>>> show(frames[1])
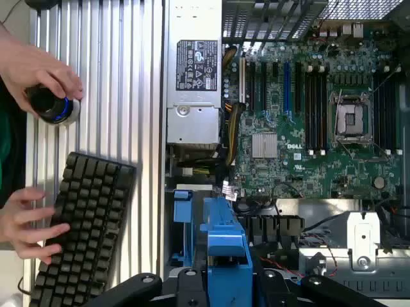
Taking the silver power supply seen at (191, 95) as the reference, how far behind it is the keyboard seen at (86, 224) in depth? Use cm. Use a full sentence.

With the silver power supply seen at (191, 95) set to zero depth, the keyboard seen at (86, 224) sits at 12.7 centimetres.

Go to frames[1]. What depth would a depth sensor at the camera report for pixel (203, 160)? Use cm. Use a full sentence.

Pixel (203, 160) sits 37.2 centimetres from the camera.

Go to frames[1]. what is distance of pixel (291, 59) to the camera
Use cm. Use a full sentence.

The camera depth at pixel (291, 59) is 45.2 centimetres.

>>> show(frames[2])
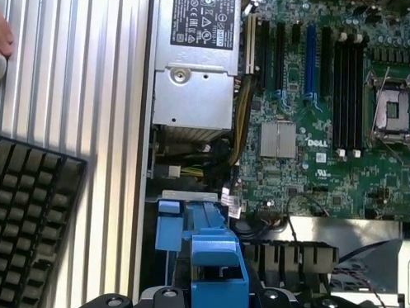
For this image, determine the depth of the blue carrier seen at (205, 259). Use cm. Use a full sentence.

In camera coordinates, the blue carrier seen at (205, 259) has a depth of 11.6 centimetres.

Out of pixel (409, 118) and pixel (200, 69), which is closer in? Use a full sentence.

Weighing pixel (409, 118) against pixel (200, 69) for camera distance, the nearer is pixel (200, 69).

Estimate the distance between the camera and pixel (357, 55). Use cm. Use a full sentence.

The distance from the camera to pixel (357, 55) is 42.5 centimetres.

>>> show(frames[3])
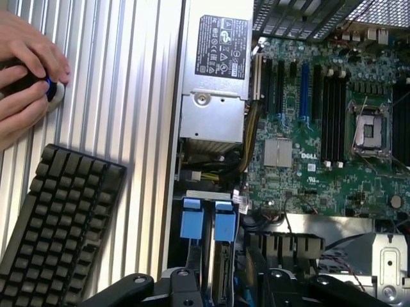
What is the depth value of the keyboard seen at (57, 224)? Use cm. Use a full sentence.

Measured from the camera, the keyboard seen at (57, 224) is 35.7 centimetres away.

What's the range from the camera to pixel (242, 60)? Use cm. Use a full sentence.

From the lens, pixel (242, 60) is about 25.2 centimetres away.

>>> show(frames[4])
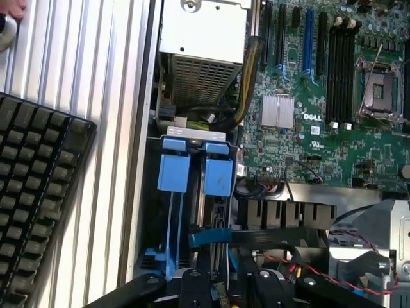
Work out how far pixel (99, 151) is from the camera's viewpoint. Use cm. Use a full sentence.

The image puts pixel (99, 151) at a depth of 33.1 centimetres.

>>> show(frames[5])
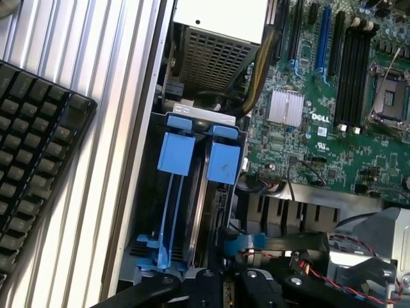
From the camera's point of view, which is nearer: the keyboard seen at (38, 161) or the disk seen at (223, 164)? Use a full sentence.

Of the keyboard seen at (38, 161) and the disk seen at (223, 164), nearest the camera position is the disk.

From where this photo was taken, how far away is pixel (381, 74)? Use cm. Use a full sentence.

The depth of pixel (381, 74) is 34.9 centimetres.

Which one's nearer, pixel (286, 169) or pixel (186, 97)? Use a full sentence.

Between pixel (286, 169) and pixel (186, 97), the one more in the foreground is pixel (186, 97).

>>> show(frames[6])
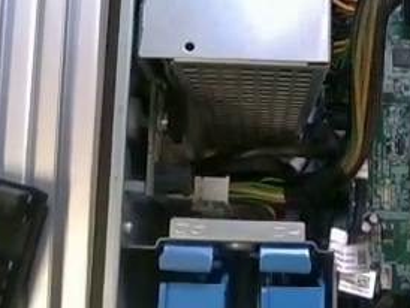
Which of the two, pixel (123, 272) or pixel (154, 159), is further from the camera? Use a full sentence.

In terms of distance to the camera, between pixel (123, 272) and pixel (154, 159) the larger belongs to pixel (154, 159).

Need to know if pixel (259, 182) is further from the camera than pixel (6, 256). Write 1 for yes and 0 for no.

0

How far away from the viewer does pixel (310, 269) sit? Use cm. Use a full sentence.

From the viewpoint of this photo, pixel (310, 269) is 18.3 centimetres away.

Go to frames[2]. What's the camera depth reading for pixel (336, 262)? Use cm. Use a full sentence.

The camera depth at pixel (336, 262) is 33.5 centimetres.

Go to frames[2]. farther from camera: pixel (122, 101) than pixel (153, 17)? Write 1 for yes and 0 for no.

1

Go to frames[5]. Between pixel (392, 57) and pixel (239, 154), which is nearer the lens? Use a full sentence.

From the camera's viewpoint, the closer of pixel (239, 154) and pixel (392, 57) is pixel (239, 154).

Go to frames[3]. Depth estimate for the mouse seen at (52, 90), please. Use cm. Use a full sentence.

The distance from the camera to the mouse seen at (52, 90) comes out to 37.8 centimetres.

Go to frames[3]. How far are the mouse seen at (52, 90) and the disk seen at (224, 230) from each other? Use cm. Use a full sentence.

The distance of the mouse seen at (52, 90) from the disk seen at (224, 230) is about 33.0 centimetres.

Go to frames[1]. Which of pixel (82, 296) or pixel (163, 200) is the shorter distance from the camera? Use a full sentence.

Looking at pixel (82, 296) and pixel (163, 200), what sits nearer the lens is pixel (163, 200).

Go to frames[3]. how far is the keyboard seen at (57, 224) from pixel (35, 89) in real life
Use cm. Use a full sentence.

The keyboard seen at (57, 224) lies at a distance from pixel (35, 89) of about 19.1 centimetres.

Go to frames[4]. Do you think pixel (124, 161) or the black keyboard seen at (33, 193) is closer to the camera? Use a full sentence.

The nearer to the camera, of pixel (124, 161) and the black keyboard seen at (33, 193), is the black keyboard seen at (33, 193).

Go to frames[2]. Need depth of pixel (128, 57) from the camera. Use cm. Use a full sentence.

The distance between the lens and pixel (128, 57) is 41.7 centimetres.

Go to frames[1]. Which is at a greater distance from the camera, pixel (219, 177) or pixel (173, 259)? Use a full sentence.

Of pixel (219, 177) and pixel (173, 259), the one with the larger depth is pixel (219, 177).

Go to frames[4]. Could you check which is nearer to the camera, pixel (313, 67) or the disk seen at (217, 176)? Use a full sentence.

Between pixel (313, 67) and the disk seen at (217, 176), the one closer to the camera is the disk seen at (217, 176).

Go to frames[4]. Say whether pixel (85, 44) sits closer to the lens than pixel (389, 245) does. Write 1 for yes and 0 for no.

0

